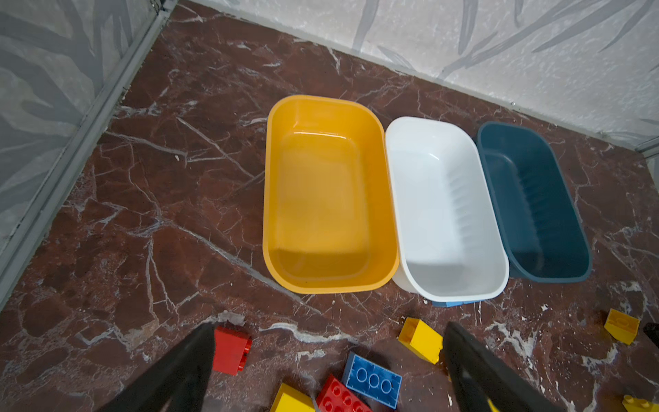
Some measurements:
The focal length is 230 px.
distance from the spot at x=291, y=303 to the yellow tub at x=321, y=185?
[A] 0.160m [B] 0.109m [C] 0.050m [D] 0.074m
A
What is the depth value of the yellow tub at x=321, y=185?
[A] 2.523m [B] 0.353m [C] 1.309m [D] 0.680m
B
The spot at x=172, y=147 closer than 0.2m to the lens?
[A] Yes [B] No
B
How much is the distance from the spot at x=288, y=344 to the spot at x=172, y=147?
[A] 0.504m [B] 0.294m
B
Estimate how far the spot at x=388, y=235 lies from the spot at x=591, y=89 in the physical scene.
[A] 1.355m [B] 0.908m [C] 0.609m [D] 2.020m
C
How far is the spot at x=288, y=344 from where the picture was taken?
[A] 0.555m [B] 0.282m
B
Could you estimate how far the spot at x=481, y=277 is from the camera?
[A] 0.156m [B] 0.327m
B
